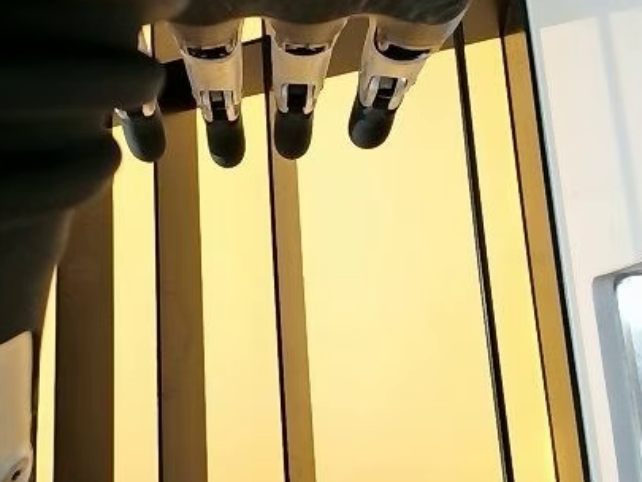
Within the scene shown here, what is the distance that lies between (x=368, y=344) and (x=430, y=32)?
0.680 m

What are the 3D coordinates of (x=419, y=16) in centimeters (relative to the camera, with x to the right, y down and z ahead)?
(1.6, -3.9, 9.9)

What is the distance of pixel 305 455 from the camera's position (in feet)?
2.407

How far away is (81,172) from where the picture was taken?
0.203 feet

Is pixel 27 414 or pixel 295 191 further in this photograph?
pixel 295 191

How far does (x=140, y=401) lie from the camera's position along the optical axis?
78.8 centimetres

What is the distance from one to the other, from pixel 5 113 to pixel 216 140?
12.5 centimetres

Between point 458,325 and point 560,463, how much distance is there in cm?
20.5

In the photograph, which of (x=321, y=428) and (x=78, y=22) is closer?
(x=78, y=22)

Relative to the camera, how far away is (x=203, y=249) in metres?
0.842

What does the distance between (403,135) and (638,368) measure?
1.547 ft

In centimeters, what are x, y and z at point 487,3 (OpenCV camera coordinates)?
(21.3, -31.1, 76.6)

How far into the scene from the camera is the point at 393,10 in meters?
0.096

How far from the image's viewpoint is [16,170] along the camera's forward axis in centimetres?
5.5

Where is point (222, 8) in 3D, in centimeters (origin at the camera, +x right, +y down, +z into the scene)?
(-1.8, -4.0, 9.2)

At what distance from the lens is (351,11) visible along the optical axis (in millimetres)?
96

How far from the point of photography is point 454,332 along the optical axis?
2.427 feet

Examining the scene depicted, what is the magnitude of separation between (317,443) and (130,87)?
0.743 metres

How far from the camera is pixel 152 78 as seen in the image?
0.070 m
